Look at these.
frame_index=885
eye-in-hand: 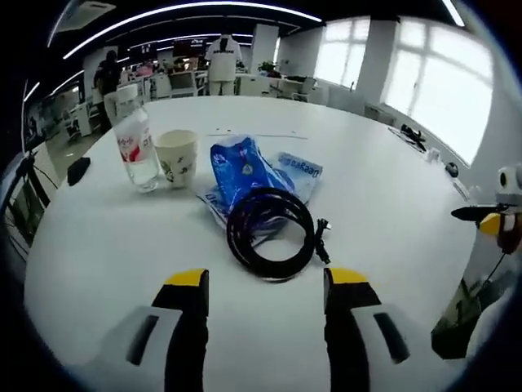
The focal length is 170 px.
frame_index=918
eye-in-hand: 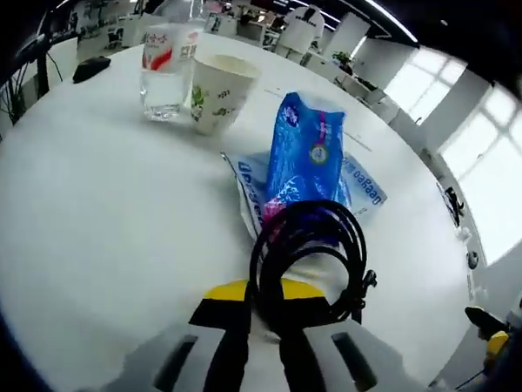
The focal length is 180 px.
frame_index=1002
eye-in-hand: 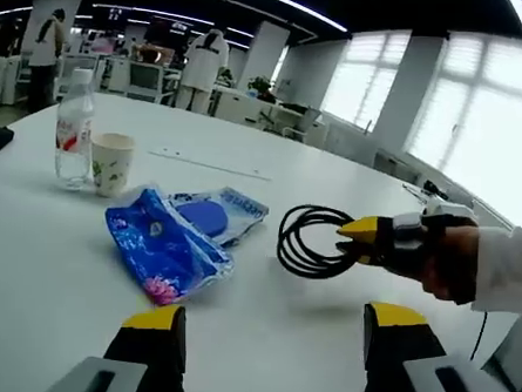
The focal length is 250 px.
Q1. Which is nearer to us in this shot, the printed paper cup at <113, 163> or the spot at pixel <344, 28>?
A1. The printed paper cup at <113, 163>

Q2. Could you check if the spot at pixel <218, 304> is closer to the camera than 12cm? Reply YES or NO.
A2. NO

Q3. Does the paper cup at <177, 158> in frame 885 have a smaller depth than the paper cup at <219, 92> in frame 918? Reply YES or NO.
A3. NO

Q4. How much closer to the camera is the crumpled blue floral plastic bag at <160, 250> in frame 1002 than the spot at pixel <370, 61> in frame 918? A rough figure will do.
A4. 335cm

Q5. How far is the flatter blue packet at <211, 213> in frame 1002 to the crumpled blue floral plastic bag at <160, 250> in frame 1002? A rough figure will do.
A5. 13cm

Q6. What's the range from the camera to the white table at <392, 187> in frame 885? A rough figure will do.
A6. 37cm

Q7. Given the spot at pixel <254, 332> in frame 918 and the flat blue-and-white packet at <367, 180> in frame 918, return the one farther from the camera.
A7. The flat blue-and-white packet at <367, 180> in frame 918

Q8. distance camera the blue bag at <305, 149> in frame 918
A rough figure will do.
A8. 15cm

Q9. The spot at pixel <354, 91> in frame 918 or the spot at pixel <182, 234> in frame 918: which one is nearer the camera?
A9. The spot at pixel <182, 234> in frame 918

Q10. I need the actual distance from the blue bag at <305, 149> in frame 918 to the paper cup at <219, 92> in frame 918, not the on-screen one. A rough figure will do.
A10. 9cm

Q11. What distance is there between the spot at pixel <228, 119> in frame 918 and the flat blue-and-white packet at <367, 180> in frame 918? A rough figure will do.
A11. 20cm

